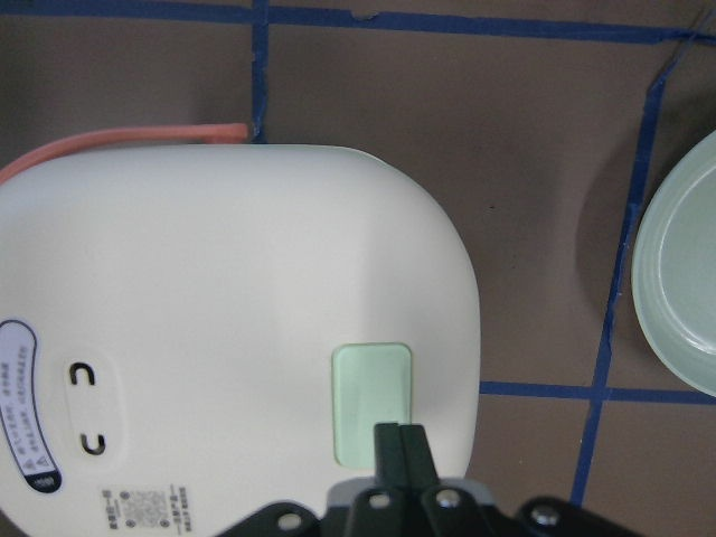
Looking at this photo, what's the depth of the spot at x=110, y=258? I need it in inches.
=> I'd say 6.7 inches.
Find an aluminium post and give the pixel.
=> The camera can't see the aluminium post from here.
